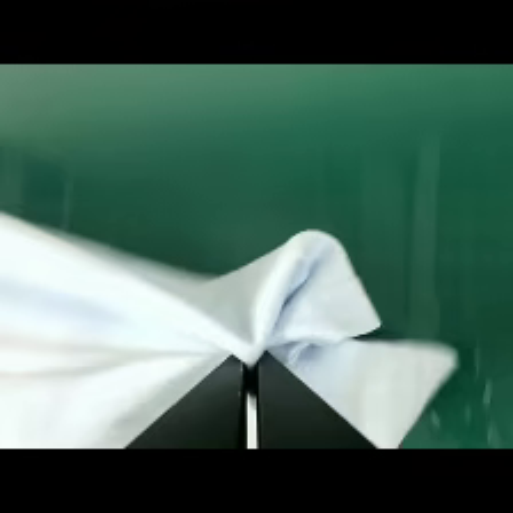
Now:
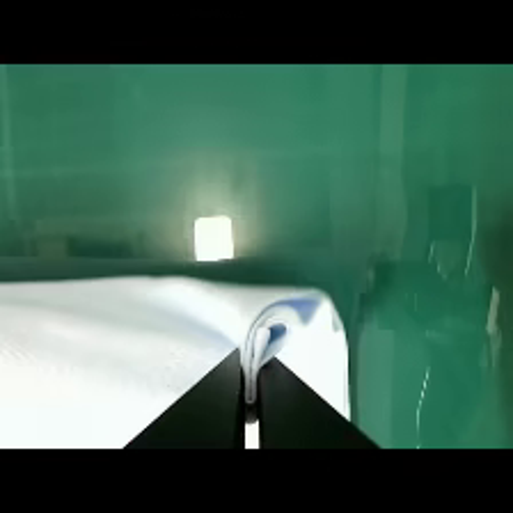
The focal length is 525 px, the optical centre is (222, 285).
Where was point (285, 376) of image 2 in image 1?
on the gripper
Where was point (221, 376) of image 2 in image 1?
on the gripper
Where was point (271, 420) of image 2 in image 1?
on the gripper
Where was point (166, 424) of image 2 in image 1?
on the gripper
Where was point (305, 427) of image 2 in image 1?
on the gripper
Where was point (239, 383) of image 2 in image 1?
on the gripper
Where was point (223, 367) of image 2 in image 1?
on the gripper
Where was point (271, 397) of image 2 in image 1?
on the gripper
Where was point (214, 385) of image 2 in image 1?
on the gripper
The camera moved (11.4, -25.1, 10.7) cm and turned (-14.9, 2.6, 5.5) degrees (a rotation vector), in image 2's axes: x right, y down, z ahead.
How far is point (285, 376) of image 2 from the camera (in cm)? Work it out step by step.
Same point in image 1: it moves with the camera, so can't triangulate
Depth by eye ≈ 14.1 cm
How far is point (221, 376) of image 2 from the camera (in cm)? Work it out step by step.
Same point in image 1: it moves with the camera, so can't triangulate
Depth by eye ≈ 14.1 cm
